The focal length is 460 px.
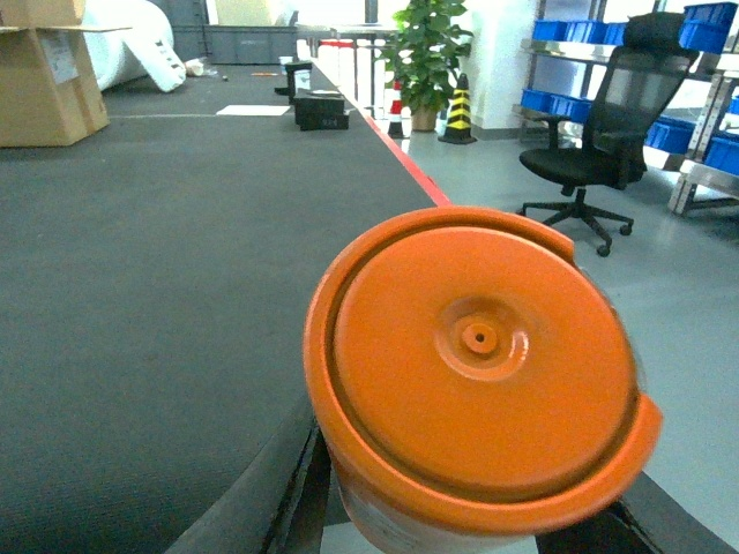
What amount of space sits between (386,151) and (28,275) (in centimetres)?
75.9

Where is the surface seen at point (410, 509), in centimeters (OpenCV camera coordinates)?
(0.4, 3.0, 6.2)

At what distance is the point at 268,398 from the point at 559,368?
0.367m

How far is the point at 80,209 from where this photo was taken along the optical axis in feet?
2.518

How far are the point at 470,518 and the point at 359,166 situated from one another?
38.73 inches

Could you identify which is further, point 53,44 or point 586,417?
point 53,44

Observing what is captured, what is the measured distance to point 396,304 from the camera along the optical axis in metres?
0.065

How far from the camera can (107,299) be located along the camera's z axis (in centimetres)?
52.7

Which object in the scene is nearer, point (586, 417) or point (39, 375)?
point (586, 417)

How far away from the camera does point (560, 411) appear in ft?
0.208

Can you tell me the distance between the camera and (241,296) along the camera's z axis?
0.541m

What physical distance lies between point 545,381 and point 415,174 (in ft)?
3.051

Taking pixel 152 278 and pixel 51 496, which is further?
pixel 152 278

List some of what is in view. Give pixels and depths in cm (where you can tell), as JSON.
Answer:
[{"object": "yellow-black cone", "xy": [461, 110]}, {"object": "steel shelf", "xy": [567, 49]}, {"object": "black office chair", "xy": [602, 128]}, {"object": "orange cap", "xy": [479, 359], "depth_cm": 6.5}, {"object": "potted plant", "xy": [428, 52]}]

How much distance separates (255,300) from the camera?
0.531 meters

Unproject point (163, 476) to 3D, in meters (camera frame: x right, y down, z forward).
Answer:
(-0.157, 0.138, 0.338)

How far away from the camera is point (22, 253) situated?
2.044 feet

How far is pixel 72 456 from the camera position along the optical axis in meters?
0.348
